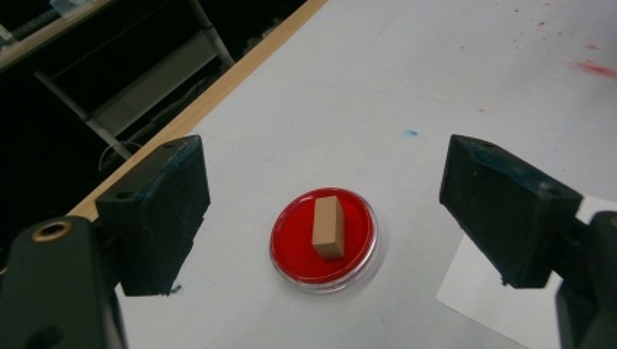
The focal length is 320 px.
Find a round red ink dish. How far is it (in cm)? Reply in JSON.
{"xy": [320, 275], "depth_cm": 20.4}
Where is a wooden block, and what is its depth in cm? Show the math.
Position in the image: (328, 218)
Opposite edges: (328, 197), (328, 258)
Size in pixels = 258 - 197 = 61 px
Physical size ~ 3.9 cm
Depth = focal length * physical size / size in pixels = 320 * 3.9 / 61 = 20.5 cm
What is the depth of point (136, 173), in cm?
8.0
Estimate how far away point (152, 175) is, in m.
0.077
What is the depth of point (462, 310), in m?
0.176
